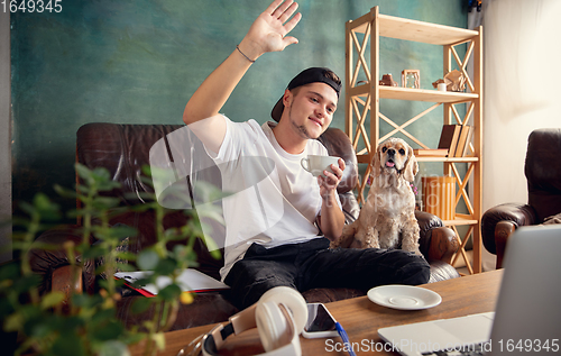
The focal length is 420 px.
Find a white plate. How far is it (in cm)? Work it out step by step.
Position in the image: (404, 297)
Edges: (368, 294), (441, 300)
Span in pixels = √((441 - 368)² + (300 - 294)²) = 73 px
Real span ≈ 15.4 cm
Distance from the camera = focal length · real span / span in pixels = 420 · 15.4 / 73 = 88.6 cm
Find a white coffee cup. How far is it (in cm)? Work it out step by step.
Position in the image: (319, 164)
Edges: (301, 164), (338, 162)
Span in pixels = √((338 - 301)² + (164 - 162)²) = 37 px
Real span ≈ 10.9 cm
Distance from the camera = focal length · real span / span in pixels = 420 · 10.9 / 37 = 123.7 cm
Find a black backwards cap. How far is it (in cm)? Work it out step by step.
Position in the image: (309, 80)
Edges: (270, 111), (332, 71)
Span in pixels = √((332 - 270)² + (111 - 71)²) = 74 px
Real span ≈ 26.0 cm
Distance from the camera = focal length · real span / span in pixels = 420 · 26.0 / 74 = 147.6 cm
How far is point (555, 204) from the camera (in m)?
2.030
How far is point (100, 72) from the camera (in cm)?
189.7
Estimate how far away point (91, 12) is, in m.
1.864
